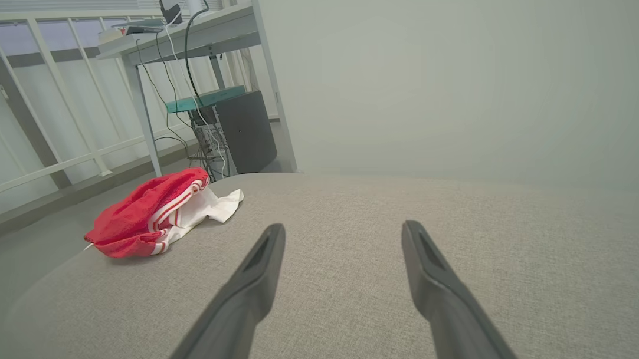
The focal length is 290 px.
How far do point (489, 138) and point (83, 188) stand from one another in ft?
8.323

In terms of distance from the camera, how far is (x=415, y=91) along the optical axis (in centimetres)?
72.0

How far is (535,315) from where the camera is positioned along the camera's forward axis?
198 mm

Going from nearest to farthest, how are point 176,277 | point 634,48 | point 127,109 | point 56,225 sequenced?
point 176,277 → point 634,48 → point 56,225 → point 127,109

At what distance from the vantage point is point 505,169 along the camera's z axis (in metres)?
0.672

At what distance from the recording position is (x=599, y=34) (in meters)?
0.500

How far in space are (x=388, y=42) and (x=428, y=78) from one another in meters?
0.129

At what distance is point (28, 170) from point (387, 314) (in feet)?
8.707

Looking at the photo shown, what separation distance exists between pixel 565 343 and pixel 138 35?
1599 mm

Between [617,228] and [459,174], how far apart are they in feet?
1.555

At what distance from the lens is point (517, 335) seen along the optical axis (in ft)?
0.617

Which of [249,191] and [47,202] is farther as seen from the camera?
[47,202]

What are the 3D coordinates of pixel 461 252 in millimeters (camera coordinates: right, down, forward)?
(142, 73, 278)

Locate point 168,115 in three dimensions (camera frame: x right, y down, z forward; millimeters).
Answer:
(-1315, -554, 2689)

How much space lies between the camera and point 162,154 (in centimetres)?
262.3

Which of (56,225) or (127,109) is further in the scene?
(127,109)

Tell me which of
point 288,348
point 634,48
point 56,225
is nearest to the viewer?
point 288,348

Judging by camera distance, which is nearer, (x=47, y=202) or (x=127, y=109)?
(x=47, y=202)

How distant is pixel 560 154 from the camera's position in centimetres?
59.8

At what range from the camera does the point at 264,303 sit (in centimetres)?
8.0

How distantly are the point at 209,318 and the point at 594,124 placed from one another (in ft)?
2.512

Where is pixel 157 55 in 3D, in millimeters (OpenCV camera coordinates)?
(-657, -500, 1265)

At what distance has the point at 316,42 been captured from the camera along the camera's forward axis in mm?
812
